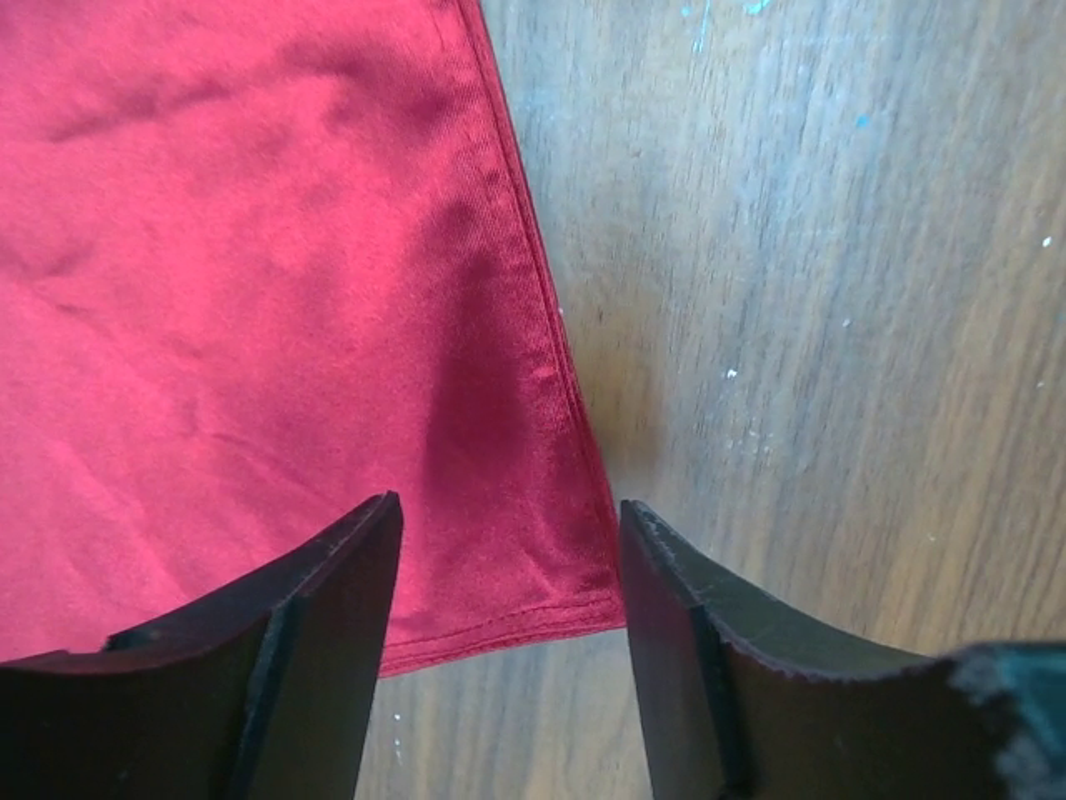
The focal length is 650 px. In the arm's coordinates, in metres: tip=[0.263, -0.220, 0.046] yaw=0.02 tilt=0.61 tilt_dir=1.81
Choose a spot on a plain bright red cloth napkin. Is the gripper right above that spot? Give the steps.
Plain bright red cloth napkin: at (250, 300)
Where the gripper would land: (529, 467)
Error right in the picture ≈ -0.076 m
Error up in the picture ≈ 0.045 m
Picture right, in the arm's axes = (cos(yaw), sin(yaw)) = (cos(0.02), sin(0.02)) = (1.000, 0.020)
Picture up, in the arm's axes = (-sin(yaw), cos(yaw)) = (-0.020, 1.000)
Move = error right * picture right + error up * picture up = -0.076 * (1.000, 0.020) + 0.045 * (-0.020, 1.000) = (-0.077, 0.043) m
New position = tip + move = (0.263, -0.220) + (-0.077, 0.043) = (0.186, -0.177) m
Distance to move = sqrt((-0.077)^2 + 0.043^2) = 0.088 m
Lined up (within 0.02 m)? 0.088 >= 0.02, so no
